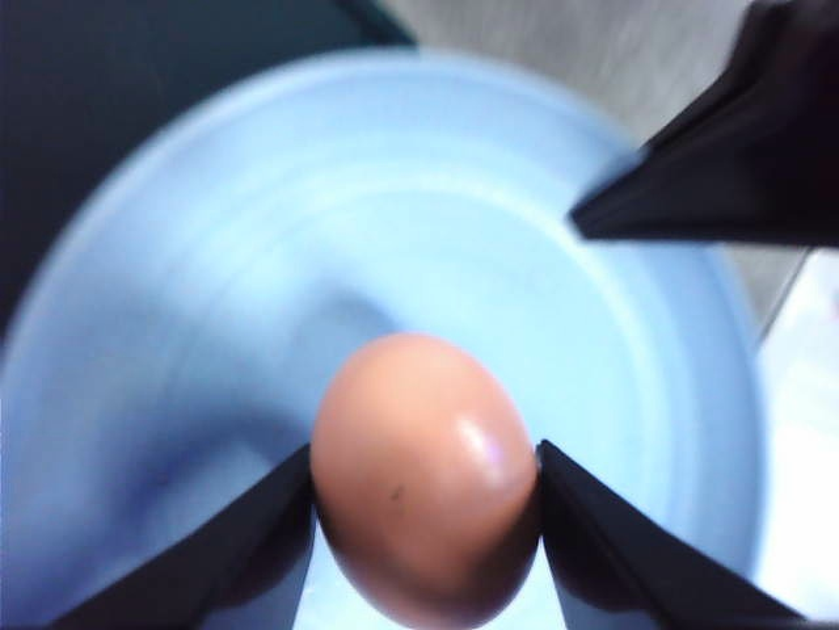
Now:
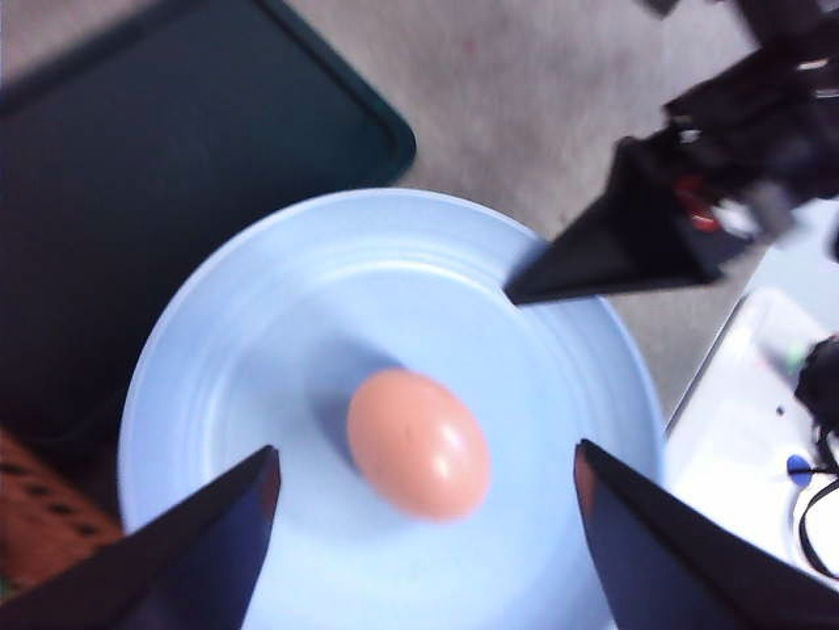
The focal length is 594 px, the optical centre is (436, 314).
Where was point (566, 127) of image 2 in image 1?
[608, 22]
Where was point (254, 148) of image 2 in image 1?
[211, 55]
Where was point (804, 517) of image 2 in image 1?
out of view
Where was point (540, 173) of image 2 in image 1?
[576, 82]
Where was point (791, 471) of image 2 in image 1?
out of view
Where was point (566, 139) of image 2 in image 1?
[608, 37]
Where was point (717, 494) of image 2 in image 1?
[786, 470]
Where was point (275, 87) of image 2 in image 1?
out of view
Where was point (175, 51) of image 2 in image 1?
out of view
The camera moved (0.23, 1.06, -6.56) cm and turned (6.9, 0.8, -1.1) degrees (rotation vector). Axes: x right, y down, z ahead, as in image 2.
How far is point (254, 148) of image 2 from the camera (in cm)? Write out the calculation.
In image 1: (211, 55)
Lens distortion: small
Without the rotation = (211, 55) rotated by (-6.9, -0.8, 1.1) degrees = (216, 131)
Parallax in x = 216 − 254 = -38 px
Pixels from centre = 216 − 436 = -220 px
Depth = (focal length × move right − pixels from centre × move ahead) / parallax = (594 × 0.23 − (-220) × (-6.56)) / (-38) = (136.62 − 1443.2) / (-38) = -1306.58 / (-38) = 34.4 cm
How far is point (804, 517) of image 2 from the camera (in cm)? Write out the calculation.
In image 1: out of view, so can't triangulate
Estimated depth ≈ 37.4 cm
